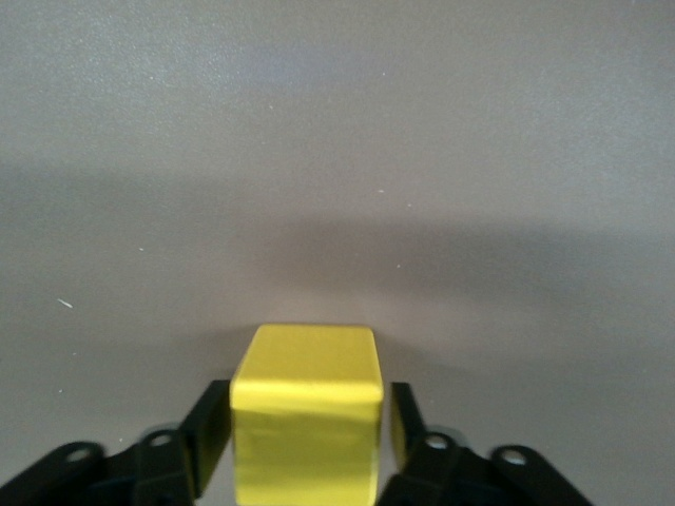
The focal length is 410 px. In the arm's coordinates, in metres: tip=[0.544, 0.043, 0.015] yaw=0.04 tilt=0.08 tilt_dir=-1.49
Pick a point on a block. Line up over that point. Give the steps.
Block: pixel (307, 423)
Going straight down, the gripper lands at: (313, 403)
Error right in the image ≈ 0.000 m
Error up in the image ≈ 0.011 m, ignoring height (the point only appears below the landing spot because of the viewpoint)
Image right, in the arm's axes = (cos(yaw), sin(yaw)) = (cos(0.04), sin(0.04)) = (0.999, 0.040)
Image up, in the arm's axes = (-sin(yaw), cos(yaw)) = (-0.040, 0.999)
Move = error right * image right + error up * image up = 0.000 * (0.999, 0.040) + 0.011 * (-0.040, 0.999) = (0.000, 0.011) m
Goal = tip + move = (0.544, 0.043) + (0.000, 0.011) = (0.544, 0.054) m
Distance to move = sqrt(0.000^2 + 0.011^2) = 0.011 m
Lined up already (within 0.02 m)? 0.011 < 0.02, so yes
